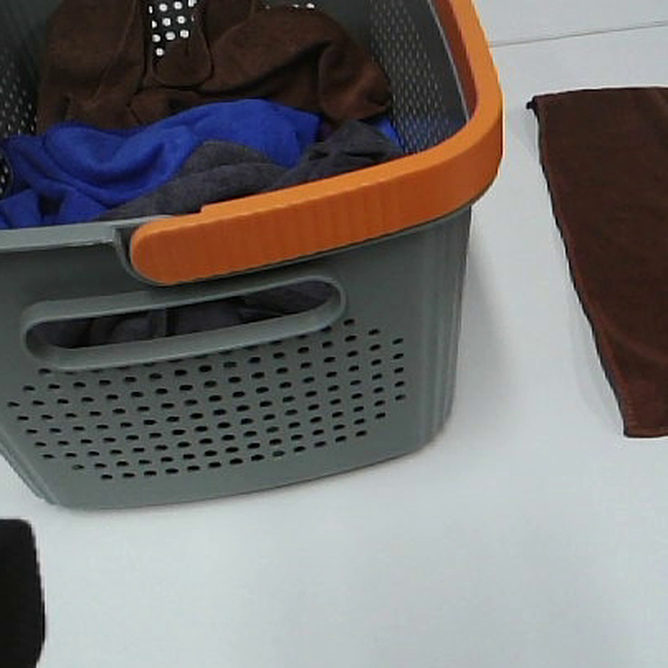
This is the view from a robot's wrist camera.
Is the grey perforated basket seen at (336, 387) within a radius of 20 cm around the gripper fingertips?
No.
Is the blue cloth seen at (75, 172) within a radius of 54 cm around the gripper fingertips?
Yes.
